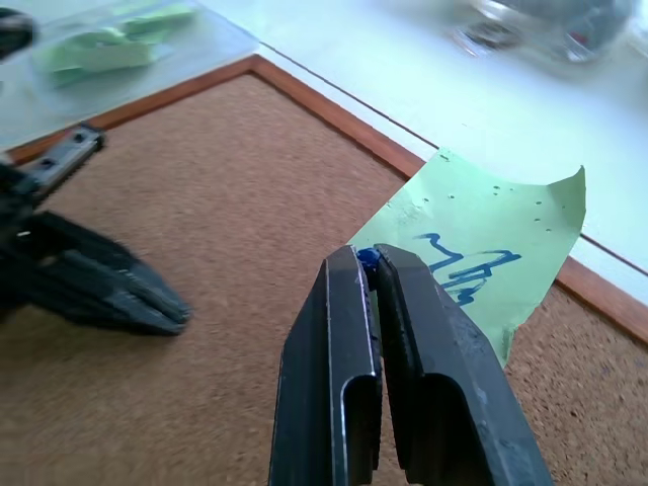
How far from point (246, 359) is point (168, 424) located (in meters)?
0.038

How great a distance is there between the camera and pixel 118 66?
0.987 feet

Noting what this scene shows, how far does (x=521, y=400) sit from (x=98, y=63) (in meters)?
0.349

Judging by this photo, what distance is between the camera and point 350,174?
0.784 ft

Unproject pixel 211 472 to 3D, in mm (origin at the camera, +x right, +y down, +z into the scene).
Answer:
(-38, 82, 140)

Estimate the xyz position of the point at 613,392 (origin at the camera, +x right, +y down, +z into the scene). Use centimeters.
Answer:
(11.7, 5.9, 15.5)

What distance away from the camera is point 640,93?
26.8 cm

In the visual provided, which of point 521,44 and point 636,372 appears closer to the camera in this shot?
point 636,372

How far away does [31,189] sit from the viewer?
158 mm

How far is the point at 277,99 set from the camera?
0.293 meters

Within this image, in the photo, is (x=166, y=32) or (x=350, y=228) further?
(x=166, y=32)

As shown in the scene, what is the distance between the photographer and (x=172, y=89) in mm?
299

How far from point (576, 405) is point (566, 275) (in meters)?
0.059

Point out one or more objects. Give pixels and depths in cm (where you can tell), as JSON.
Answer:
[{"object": "pushpin", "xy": [367, 258], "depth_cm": 9.1}, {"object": "green note", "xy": [485, 258]}]

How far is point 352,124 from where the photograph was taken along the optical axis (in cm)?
26.7

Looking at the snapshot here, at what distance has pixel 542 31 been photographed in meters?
0.302

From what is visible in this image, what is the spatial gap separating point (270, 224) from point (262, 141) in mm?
75

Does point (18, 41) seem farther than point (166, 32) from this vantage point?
No
